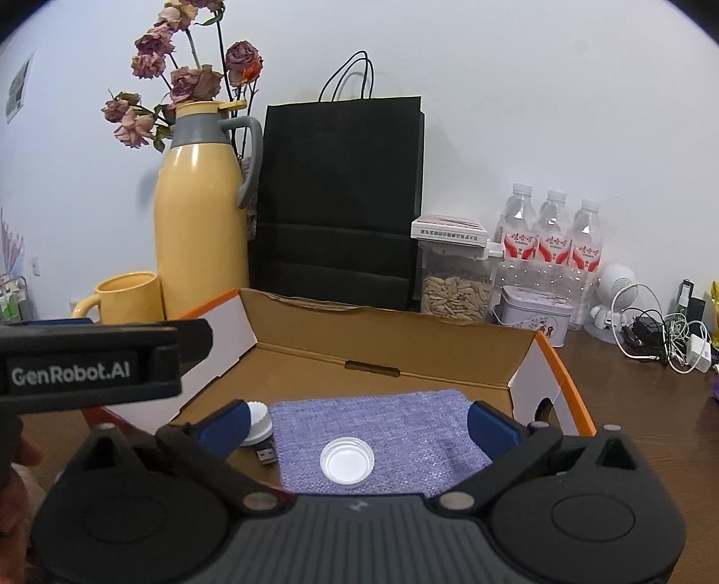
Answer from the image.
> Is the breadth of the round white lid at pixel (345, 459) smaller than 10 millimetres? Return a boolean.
False
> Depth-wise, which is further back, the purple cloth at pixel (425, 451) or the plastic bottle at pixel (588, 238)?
The plastic bottle.
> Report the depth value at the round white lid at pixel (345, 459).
172 millimetres.
